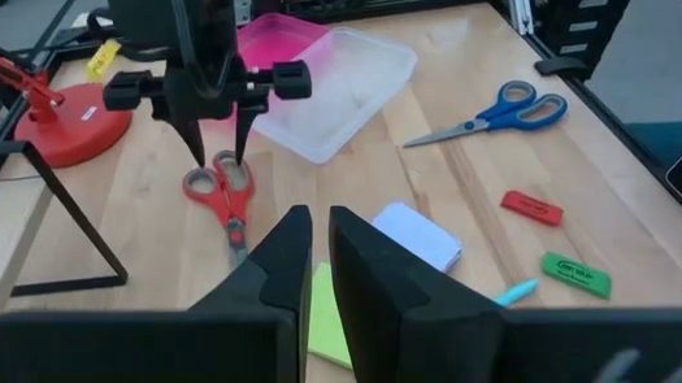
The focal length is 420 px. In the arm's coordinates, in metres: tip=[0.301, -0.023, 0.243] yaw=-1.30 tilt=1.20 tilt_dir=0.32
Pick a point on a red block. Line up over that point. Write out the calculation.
Red block: at (517, 201)
Spot straight below the gripper: below the picture
Error right in the picture ~ 0.184 m
Error up in the picture ~ 0.196 m
Picture right, in the arm's axes = (cos(yaw), sin(yaw)) = (cos(-1.30), sin(-1.30)) = (0.267, -0.964)
Picture up, in the arm's axes = (-sin(yaw), cos(yaw)) = (0.964, 0.267)
Move = error right * picture right + error up * picture up = 0.184 * (0.267, -0.964) + 0.196 * (0.964, 0.267) = (0.238, -0.125) m
Goal = tip + move = (0.301, -0.023) + (0.238, -0.125) = (0.539, -0.148) m
Length of the move = sqrt(0.238**2 + (-0.125)**2) = 0.269 m
Lined up before the move (within 0.02 m)? 0.269 >= 0.02, so no
